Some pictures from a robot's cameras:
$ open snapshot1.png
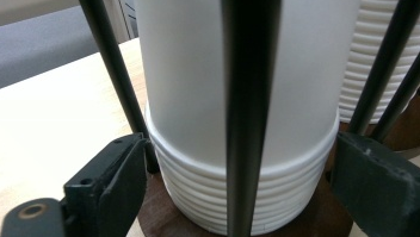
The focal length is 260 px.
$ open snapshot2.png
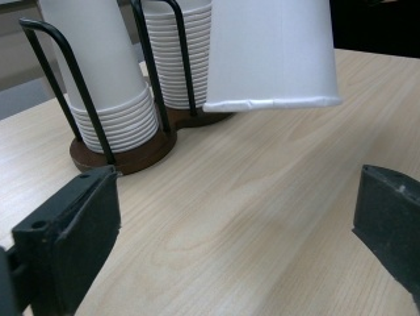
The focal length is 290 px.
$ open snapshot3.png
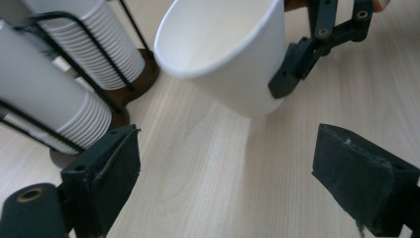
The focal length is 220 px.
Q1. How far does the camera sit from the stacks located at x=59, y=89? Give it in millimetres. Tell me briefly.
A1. The camera is 207 mm from the stacks located at x=59, y=89.

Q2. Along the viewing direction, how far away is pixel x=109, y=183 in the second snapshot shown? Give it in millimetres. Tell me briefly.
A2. 82 mm or so.

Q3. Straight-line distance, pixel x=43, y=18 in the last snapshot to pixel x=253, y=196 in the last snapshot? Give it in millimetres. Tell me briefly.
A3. I'd say 259 mm.

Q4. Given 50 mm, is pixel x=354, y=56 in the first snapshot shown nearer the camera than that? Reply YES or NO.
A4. NO

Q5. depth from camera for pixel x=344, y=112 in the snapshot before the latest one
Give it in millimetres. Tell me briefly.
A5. Looks like 304 mm.

